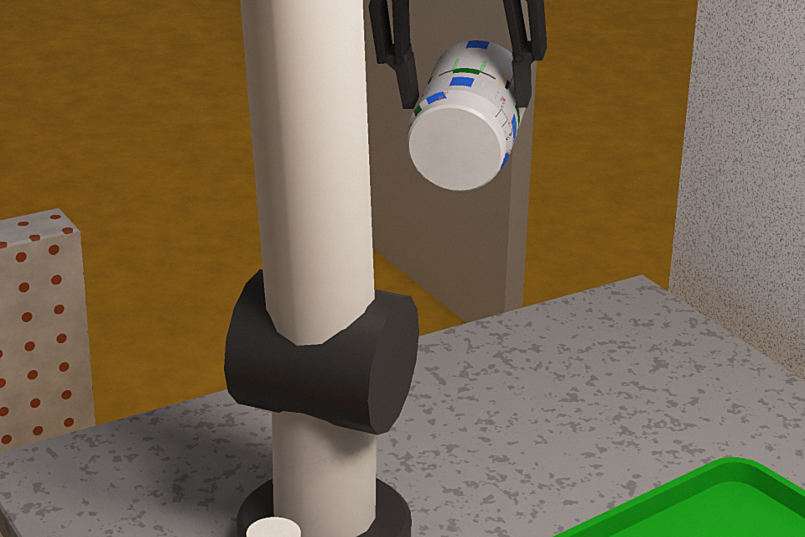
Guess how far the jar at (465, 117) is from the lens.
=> Approximately 4 feet.
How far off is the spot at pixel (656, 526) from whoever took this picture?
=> Approximately 4 feet.
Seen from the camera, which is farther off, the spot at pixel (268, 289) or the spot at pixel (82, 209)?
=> The spot at pixel (82, 209).
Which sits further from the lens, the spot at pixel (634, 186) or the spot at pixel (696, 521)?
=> The spot at pixel (634, 186).
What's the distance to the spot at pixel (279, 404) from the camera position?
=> Approximately 4 feet.
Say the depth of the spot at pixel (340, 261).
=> Approximately 3 feet.
